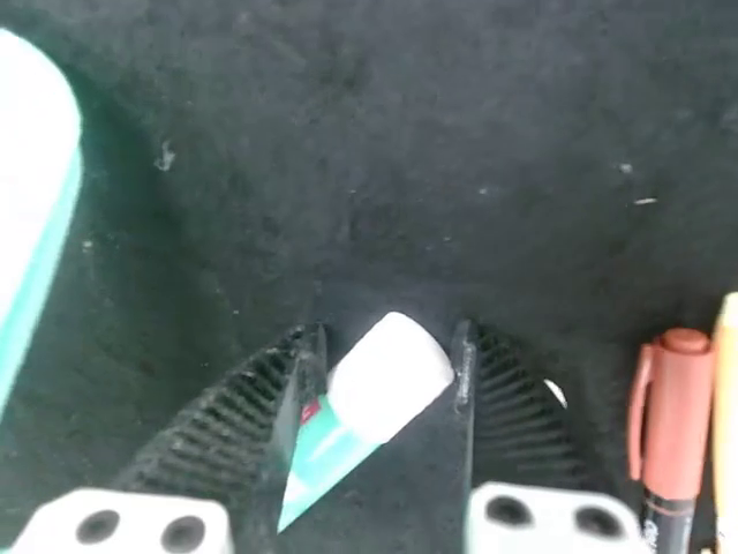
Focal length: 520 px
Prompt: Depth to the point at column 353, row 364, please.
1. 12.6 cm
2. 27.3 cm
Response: 1.

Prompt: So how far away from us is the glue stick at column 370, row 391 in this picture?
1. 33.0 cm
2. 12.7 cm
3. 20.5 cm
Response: 2.

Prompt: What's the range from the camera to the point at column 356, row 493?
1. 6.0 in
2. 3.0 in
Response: 1.

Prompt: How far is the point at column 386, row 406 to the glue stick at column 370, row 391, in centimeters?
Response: 0.6 cm

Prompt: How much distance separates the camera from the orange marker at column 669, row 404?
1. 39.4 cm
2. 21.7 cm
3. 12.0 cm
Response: 3.

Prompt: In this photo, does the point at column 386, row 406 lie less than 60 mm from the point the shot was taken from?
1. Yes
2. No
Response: 2.

